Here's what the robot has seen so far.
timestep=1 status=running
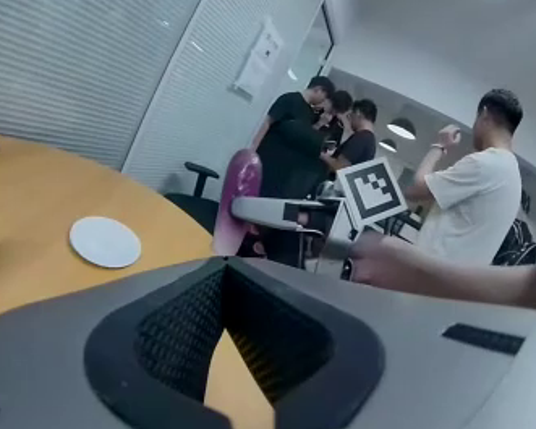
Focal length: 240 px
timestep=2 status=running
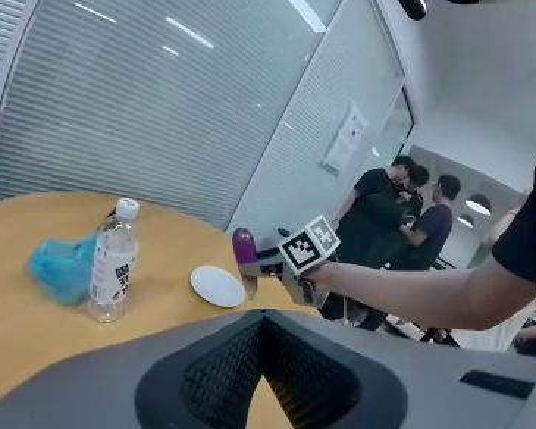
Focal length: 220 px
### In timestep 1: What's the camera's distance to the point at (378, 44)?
Roughly 2.24 m from the viewpoint.

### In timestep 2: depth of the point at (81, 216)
It's roughly 0.54 m from the lens.

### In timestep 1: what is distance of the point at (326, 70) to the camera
2.45 m.

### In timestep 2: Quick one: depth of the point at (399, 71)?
1.58 m.

